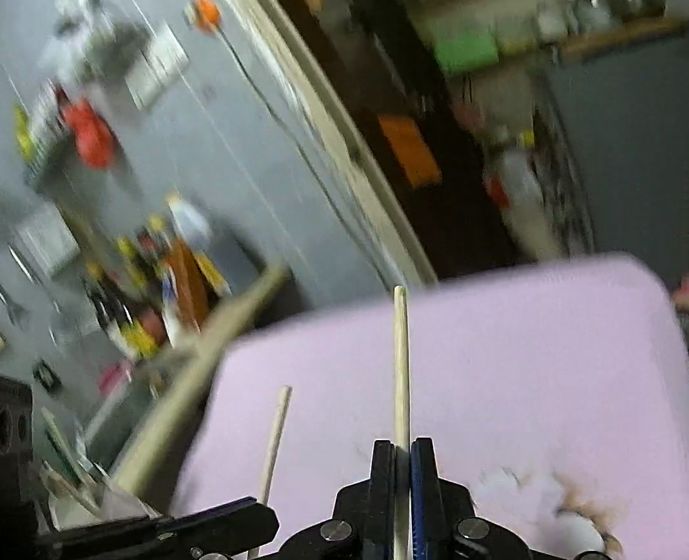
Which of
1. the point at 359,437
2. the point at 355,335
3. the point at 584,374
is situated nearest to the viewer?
the point at 584,374

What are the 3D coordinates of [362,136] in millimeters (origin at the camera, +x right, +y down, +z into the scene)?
(26, -258, 680)

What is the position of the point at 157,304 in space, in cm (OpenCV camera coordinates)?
(-46.4, 4.3, 90.4)

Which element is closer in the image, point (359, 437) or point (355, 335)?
point (359, 437)

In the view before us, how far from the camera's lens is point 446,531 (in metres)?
0.069

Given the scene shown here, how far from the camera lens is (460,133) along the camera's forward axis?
136.2 cm

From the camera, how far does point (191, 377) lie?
621 mm

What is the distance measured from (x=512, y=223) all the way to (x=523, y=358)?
4.422 ft

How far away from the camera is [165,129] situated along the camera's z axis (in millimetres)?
731

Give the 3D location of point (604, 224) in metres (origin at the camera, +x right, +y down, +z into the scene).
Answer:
(0.656, -0.172, 0.860)

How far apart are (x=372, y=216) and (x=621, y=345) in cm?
52.3

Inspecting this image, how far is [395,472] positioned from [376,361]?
0.885 feet

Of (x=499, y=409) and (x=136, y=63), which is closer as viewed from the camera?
(x=499, y=409)

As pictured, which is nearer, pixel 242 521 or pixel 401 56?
pixel 242 521

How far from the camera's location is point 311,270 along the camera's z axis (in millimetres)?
825

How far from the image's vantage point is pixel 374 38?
124.9cm

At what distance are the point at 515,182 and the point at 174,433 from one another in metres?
1.398

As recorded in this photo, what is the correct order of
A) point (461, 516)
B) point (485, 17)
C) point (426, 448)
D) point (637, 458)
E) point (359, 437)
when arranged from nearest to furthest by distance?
point (461, 516)
point (426, 448)
point (637, 458)
point (359, 437)
point (485, 17)

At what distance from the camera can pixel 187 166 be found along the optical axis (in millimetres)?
770

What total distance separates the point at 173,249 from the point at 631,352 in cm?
79.3

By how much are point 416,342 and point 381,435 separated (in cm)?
9.5

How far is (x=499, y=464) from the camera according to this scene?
0.224 m

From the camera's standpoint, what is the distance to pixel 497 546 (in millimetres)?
61
